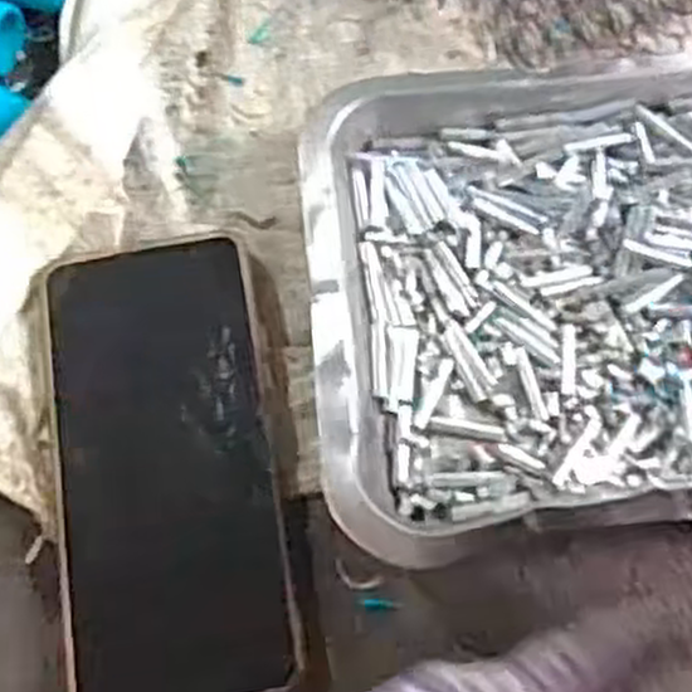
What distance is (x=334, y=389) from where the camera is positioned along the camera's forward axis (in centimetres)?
33.5

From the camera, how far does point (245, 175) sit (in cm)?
40.5

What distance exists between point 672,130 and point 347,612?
8.46 inches

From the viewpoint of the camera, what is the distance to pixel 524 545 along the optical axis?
0.35 metres

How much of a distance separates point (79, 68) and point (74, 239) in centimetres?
6.4

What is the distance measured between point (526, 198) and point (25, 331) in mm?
193

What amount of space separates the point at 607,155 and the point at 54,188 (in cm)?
20.9

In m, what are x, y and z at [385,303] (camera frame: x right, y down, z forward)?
(0.015, -0.017, 0.368)

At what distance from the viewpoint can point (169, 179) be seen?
40.4cm

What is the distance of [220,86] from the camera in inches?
16.44

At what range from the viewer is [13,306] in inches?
15.03

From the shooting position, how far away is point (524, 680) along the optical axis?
0.850 ft

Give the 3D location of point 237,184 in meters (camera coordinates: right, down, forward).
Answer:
(-0.044, -0.067, 0.404)

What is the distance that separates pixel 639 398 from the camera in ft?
1.16

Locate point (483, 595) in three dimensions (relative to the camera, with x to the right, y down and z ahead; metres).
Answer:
(0.048, 0.083, 0.350)

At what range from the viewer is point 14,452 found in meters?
0.37
